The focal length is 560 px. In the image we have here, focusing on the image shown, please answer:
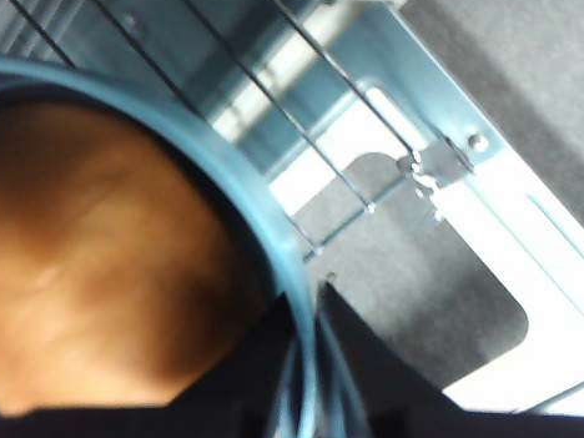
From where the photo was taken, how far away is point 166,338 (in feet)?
0.373

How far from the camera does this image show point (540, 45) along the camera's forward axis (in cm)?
20.7

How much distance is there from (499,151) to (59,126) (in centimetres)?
13.4

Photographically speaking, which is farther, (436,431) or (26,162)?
(26,162)

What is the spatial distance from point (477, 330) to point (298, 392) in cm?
16.4

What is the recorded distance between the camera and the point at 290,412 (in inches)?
4.51

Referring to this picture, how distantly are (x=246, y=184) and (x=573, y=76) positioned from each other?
0.518 feet

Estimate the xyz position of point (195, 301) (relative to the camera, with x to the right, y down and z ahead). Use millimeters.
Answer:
(-20, 17, 119)

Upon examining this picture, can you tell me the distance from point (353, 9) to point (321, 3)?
13mm

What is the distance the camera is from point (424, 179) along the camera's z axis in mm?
195

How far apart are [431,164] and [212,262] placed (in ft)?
0.326

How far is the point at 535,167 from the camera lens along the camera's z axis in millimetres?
222

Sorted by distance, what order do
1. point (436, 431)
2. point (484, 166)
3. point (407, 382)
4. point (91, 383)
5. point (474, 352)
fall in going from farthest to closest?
point (474, 352) > point (484, 166) > point (91, 383) > point (407, 382) > point (436, 431)

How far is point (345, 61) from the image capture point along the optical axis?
0.645 feet

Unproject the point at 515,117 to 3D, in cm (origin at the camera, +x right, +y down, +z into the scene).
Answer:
(8.9, -4.0, 21.9)

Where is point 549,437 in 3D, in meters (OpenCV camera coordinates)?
(0.025, 0.022, 0.056)

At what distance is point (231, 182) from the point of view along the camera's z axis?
0.102m

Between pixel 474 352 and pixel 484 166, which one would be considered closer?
pixel 484 166

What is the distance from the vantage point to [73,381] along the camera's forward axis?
0.109m

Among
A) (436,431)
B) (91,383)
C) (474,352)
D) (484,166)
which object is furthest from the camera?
(474,352)

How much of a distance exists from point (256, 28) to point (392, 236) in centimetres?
11.1

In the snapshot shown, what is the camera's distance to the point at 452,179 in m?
0.191
